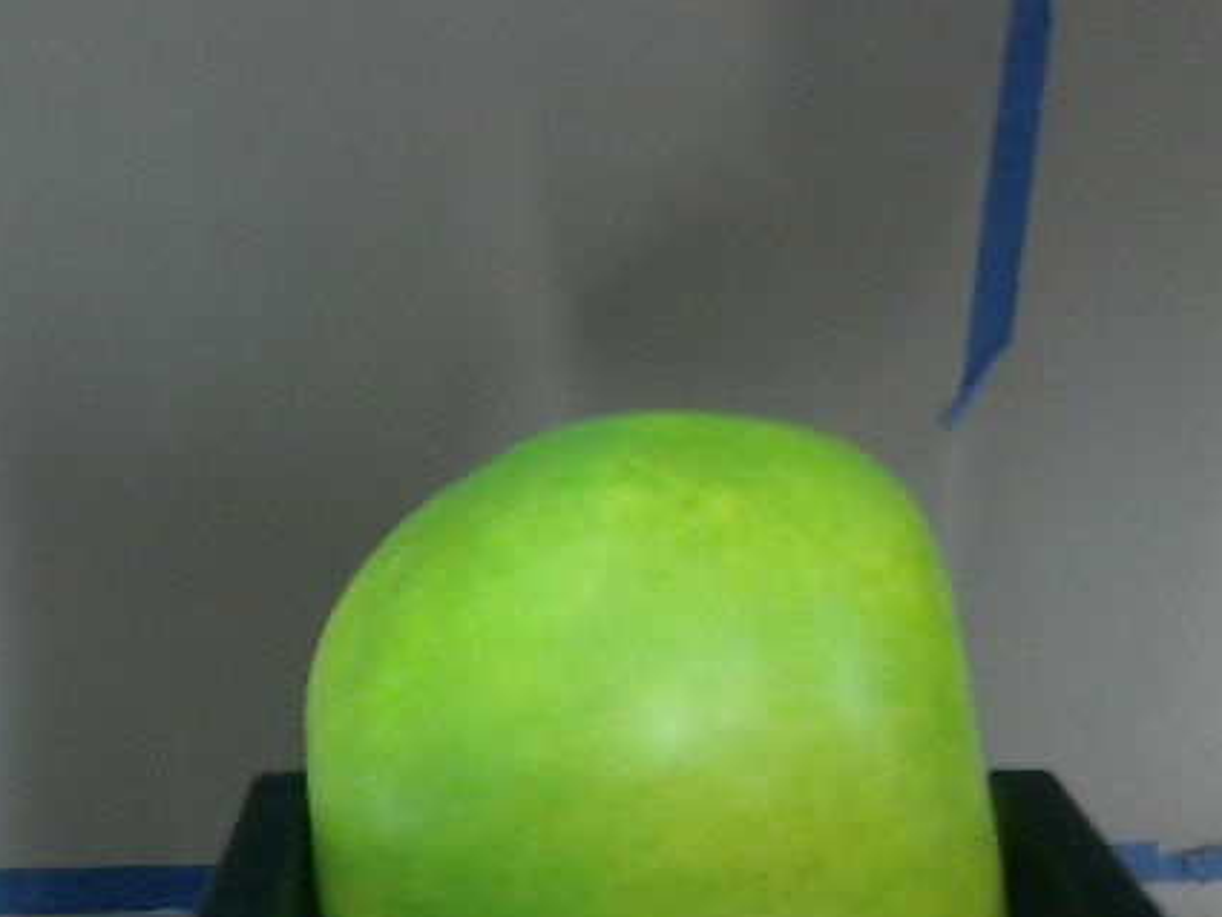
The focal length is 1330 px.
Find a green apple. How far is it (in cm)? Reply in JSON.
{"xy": [648, 771], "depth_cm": 14.6}
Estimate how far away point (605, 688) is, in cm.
14.9
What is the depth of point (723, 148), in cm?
26.6
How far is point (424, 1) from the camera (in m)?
0.255
